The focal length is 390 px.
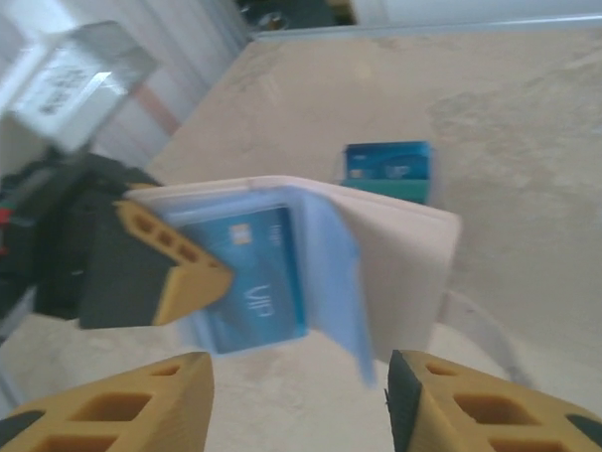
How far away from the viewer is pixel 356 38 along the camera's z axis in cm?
64.7

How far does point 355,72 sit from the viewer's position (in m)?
0.59

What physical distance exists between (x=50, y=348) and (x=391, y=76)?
61.1 centimetres

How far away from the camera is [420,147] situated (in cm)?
36.7

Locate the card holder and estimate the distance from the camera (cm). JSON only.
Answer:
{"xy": [397, 251], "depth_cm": 18.7}

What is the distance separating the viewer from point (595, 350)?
28.5 centimetres

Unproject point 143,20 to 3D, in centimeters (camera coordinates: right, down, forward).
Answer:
(-28.0, -36.6, 69.3)

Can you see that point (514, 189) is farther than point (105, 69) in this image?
Yes

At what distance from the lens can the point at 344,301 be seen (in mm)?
205

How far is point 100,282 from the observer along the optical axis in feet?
0.55

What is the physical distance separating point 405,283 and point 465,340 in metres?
0.17

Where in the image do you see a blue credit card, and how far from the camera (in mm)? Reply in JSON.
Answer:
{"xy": [248, 280], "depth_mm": 212}

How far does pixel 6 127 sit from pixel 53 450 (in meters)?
0.13

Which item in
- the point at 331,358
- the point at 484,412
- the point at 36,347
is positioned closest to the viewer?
the point at 484,412

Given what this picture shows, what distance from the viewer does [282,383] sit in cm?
37.0

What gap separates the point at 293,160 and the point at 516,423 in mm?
493

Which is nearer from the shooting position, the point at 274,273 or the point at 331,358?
the point at 274,273

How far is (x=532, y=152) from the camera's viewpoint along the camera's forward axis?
39.5cm

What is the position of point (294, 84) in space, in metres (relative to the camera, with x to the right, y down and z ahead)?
(-0.011, -0.233, 0.646)
